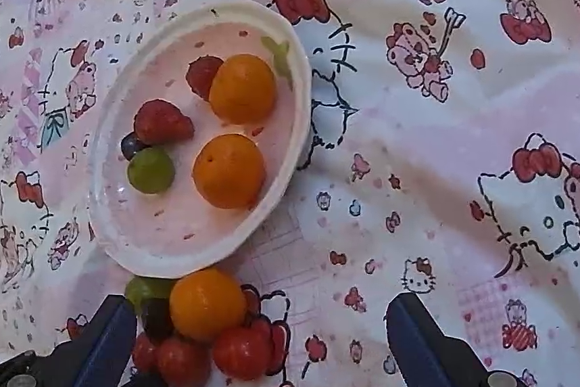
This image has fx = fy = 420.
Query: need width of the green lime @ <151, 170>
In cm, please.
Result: 3.4 cm.
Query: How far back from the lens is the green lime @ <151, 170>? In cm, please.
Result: 28.3 cm.
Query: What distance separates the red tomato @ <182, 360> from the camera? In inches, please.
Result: 8.5 in.
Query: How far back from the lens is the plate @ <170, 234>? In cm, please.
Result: 27.9 cm.
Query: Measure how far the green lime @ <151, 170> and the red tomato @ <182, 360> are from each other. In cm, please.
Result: 13.1 cm.
